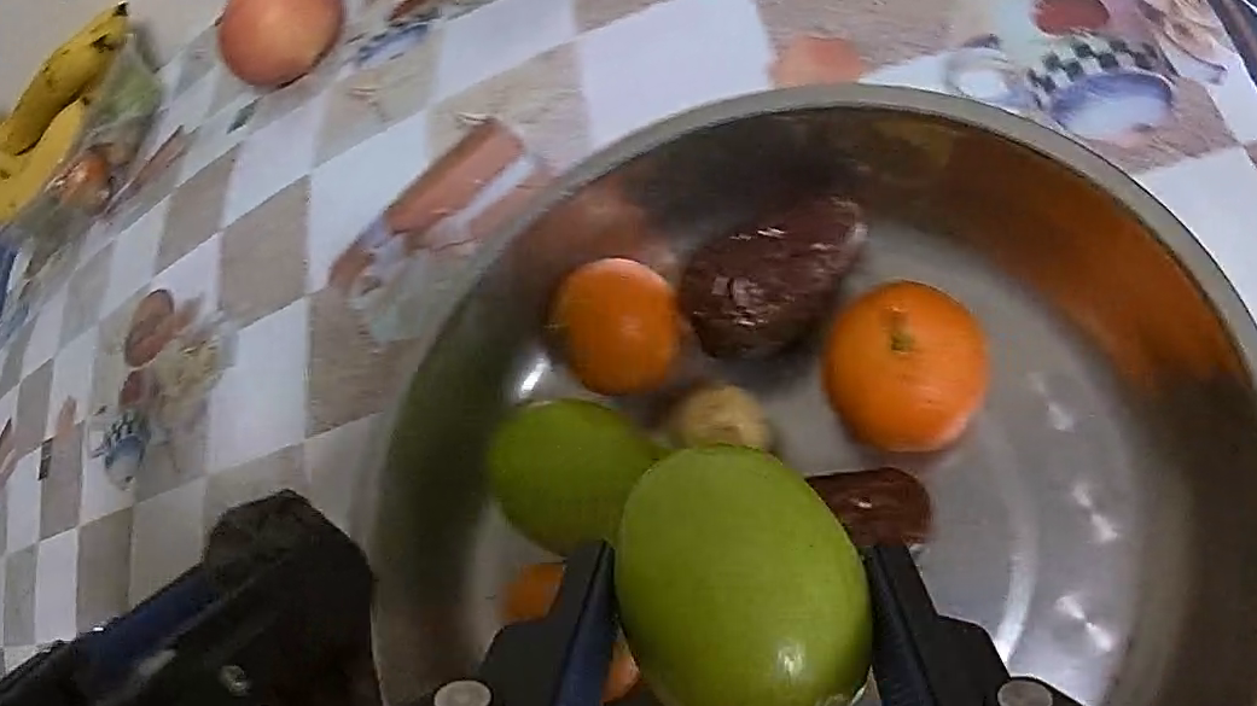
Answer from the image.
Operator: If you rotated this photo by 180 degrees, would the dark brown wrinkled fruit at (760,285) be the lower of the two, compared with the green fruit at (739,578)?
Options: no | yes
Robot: yes
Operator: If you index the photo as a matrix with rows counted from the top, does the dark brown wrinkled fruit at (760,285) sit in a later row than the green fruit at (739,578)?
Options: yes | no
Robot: no
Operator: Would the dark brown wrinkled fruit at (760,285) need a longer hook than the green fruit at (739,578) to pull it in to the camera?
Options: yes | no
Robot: yes
